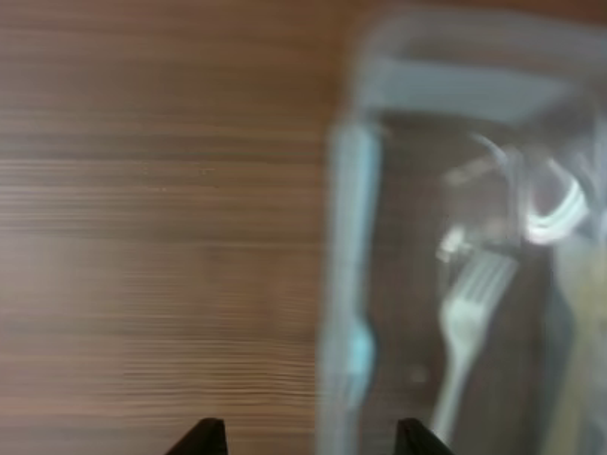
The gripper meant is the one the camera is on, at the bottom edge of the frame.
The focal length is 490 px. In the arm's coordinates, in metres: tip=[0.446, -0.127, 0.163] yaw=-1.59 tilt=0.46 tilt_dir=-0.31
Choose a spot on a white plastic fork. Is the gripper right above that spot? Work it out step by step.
White plastic fork: at (469, 306)
Going straight down, the gripper lands at: (270, 325)
Offset right in the picture ~ 0.116 m
Offset up in the picture ~ 0.009 m
Picture right, in the arm's axes = (cos(yaw), sin(yaw)) = (cos(-1.59), sin(-1.59)) = (-0.019, -1.000)
Picture up, in the arm's axes = (-sin(yaw), cos(yaw)) = (1.000, -0.019)
Move = offset right * picture right + offset up * picture up = 0.116 * (-0.019, -1.000) + 0.009 * (1.000, -0.019) = (0.007, -0.116) m
Goal = tip + move = (0.446, -0.127) + (0.007, -0.116) = (0.453, -0.243) m
Distance to move = sqrt(0.007**2 + (-0.116)**2) = 0.116 m
Lined up (within 0.02 m)? 0.116 >= 0.02, so no
